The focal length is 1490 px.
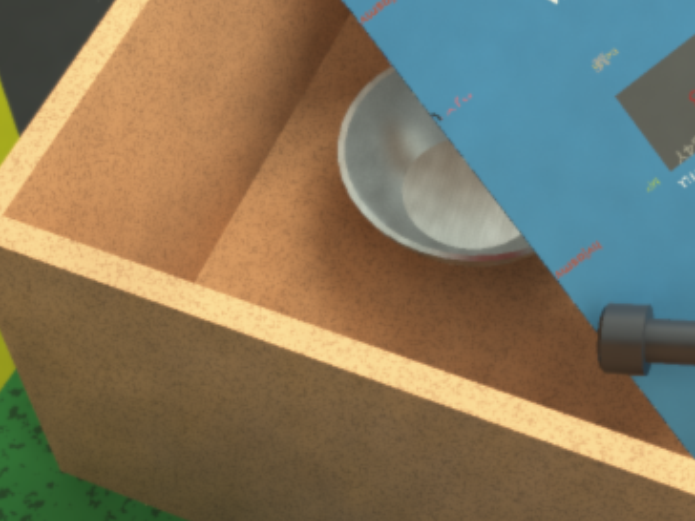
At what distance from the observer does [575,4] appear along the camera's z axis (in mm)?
511

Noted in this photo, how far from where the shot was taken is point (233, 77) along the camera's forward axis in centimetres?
63.0

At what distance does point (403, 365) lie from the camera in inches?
17.42

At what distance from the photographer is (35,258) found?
468 mm

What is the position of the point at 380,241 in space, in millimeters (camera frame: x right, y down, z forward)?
(15, -9, 673)

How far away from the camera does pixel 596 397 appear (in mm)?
624

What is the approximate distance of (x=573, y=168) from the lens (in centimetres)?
51.9

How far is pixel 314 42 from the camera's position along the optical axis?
714mm

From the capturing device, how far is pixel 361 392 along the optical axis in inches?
17.69

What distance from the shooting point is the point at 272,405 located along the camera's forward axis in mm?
483
